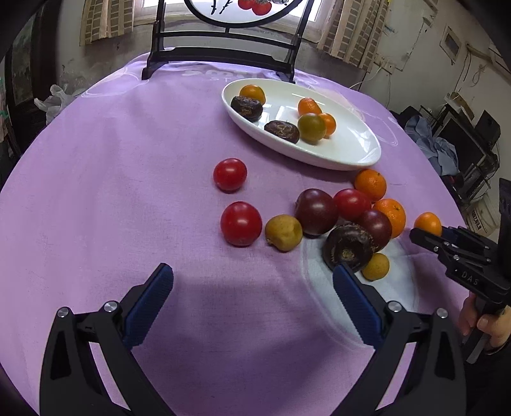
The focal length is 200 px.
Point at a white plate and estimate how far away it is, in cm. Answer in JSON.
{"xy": [354, 148], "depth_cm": 27.2}
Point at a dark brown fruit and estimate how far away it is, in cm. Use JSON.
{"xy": [286, 130], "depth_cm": 20.5}
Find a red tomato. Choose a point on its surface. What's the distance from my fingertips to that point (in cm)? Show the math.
Where the fingertips would meet: at (252, 261), depth ≈ 13.1 cm
Red tomato: at (240, 221), depth ≈ 13.4 cm
Ahead = object depth - fingertip depth = 13.4 - 13.1 = 0.3 cm
Right of the fingertips ≈ -0.8 cm
Down from the fingertips ≈ -2.7 cm
Straight-line distance = √(ahead² + right² + down²) = √(0.3² + (-0.8)² + (-2.7)²) = 2.8 cm
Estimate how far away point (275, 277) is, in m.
0.14
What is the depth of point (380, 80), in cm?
86.6
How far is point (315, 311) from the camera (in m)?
0.13
